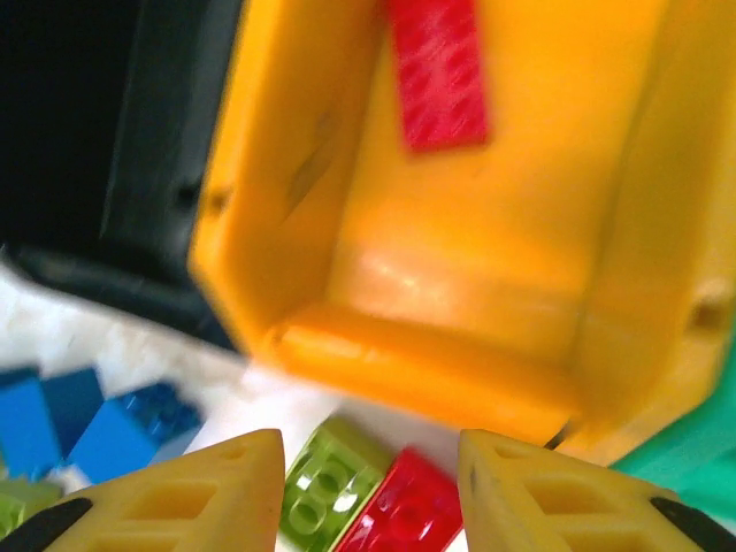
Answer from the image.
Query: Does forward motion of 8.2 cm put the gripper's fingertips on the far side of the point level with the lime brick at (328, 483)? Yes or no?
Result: yes
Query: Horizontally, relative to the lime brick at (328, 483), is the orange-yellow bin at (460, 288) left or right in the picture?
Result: right
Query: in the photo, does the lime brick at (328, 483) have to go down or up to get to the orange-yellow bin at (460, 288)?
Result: up
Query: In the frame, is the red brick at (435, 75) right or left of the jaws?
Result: right
